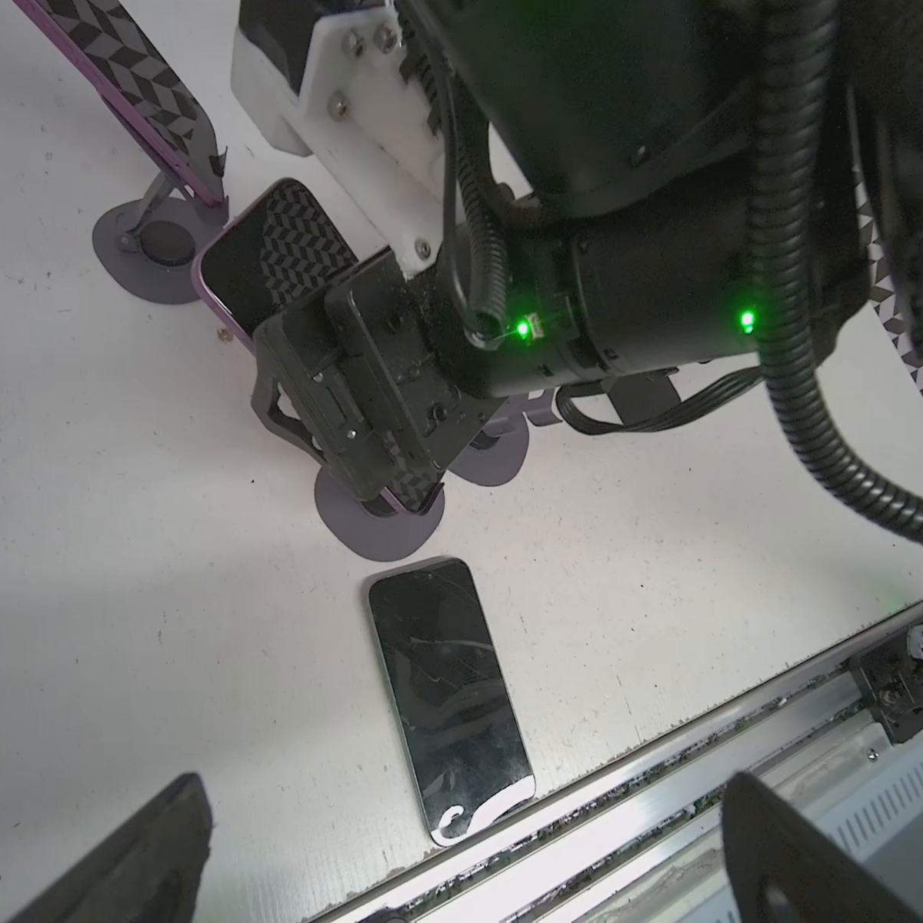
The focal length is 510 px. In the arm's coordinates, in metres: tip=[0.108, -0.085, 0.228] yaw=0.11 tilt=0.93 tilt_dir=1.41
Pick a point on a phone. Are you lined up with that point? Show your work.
Phone: pixel (463, 735)
Going straight down, the gripper lands at: (309, 753)
Error right in the picture ≈ 0.090 m
Error up in the picture ≈ 0.009 m
Picture right, in the arm's axes = (cos(yaw), sin(yaw)) = (cos(0.11), sin(0.11)) = (0.994, 0.110)
Picture up, in the arm's axes = (-sin(yaw), cos(yaw)) = (-0.110, 0.994)
Move = error right × picture right + error up × picture up = 0.090 × (0.994, 0.110) + 0.009 × (-0.110, 0.994) = (0.088, 0.019) m
Goal = tip + move = (0.108, -0.085) + (0.088, 0.019) = (0.196, -0.066) m
Length of the move = √(0.088² + 0.019²) = 0.090 m
Lined up (within 0.02 m)? 0.090 ≥ 0.02, so no
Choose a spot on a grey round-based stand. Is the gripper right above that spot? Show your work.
Grey round-based stand: pixel (376, 536)
Going straight down, the gripper lands at: (309, 753)
Error right in the picture ≈ 0.030 m
Error up in the picture ≈ 0.119 m
Picture right, in the arm's axes = (cos(yaw), sin(yaw)) = (cos(0.11), sin(0.11)) = (0.994, 0.110)
Picture up, in the arm's axes = (-sin(yaw), cos(yaw)) = (-0.110, 0.994)
Move = error right × picture right + error up × picture up = 0.030 × (0.994, 0.110) + 0.119 × (-0.110, 0.994) = (0.017, 0.122) m
Goal = tip + move = (0.108, -0.085) + (0.017, 0.122) = (0.125, 0.037) m
Length of the move = √(0.017² + 0.122²) = 0.123 m
Lined up (within 0.02 m)? 0.123 ≥ 0.02, so no
